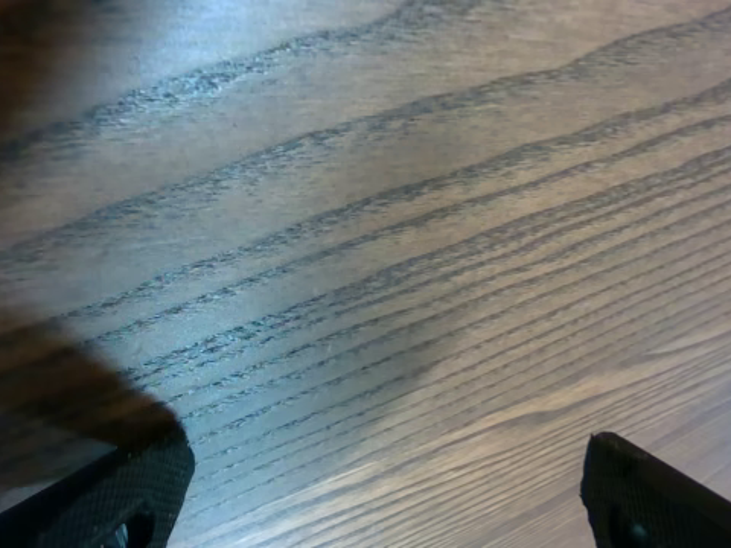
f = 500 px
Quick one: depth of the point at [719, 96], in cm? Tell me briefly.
13.0 cm.
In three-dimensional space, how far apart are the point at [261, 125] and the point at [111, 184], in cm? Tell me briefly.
Estimated: 2.3 cm.
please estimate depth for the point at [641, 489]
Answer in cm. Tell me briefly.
Estimated at 7.3 cm.
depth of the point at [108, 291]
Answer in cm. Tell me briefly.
The point at [108, 291] sits about 7.8 cm away.
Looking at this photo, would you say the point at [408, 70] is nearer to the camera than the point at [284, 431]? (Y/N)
Y
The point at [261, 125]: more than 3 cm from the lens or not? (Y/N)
Y
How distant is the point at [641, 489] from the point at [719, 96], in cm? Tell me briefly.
They're about 11.3 cm apart.
